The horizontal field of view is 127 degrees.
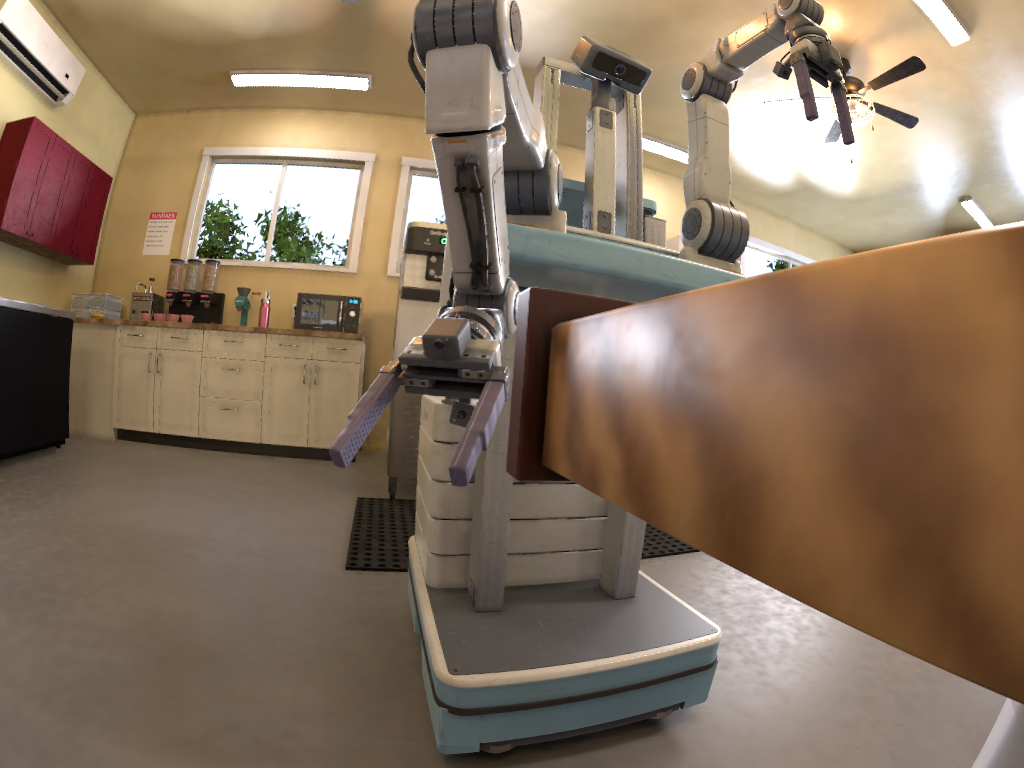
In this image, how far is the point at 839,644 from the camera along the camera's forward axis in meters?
0.931

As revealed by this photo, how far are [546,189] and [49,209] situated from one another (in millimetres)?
3579

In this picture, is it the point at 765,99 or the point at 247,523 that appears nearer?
the point at 247,523

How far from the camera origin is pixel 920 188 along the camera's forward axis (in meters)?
3.191

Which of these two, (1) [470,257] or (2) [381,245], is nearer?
(1) [470,257]

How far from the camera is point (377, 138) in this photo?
3625mm

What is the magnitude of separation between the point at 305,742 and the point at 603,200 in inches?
45.05

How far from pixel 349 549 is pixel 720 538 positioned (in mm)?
1686

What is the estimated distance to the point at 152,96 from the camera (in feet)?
8.896

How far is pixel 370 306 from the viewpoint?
367.7 cm

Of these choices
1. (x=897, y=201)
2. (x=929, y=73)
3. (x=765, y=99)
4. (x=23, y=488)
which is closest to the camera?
(x=23, y=488)

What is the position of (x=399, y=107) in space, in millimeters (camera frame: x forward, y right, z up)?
(3508, -996, 2447)

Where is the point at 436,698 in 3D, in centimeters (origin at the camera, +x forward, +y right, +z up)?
(61.3, -12.0, -50.1)

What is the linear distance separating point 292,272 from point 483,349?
145.42 inches

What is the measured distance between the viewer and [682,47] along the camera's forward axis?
2.405m

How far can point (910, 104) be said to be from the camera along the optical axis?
6.961 feet

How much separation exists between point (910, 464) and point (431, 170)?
168.44 inches

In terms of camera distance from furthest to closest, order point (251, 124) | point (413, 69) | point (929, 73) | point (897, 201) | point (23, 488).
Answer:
1. point (897, 201)
2. point (251, 124)
3. point (929, 73)
4. point (23, 488)
5. point (413, 69)

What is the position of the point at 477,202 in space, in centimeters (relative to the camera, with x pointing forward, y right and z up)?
(38.8, -3.1, 16.1)

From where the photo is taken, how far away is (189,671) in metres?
0.687

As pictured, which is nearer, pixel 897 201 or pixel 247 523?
pixel 247 523

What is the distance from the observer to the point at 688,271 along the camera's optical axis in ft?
2.134

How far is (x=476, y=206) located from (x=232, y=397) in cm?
314.9
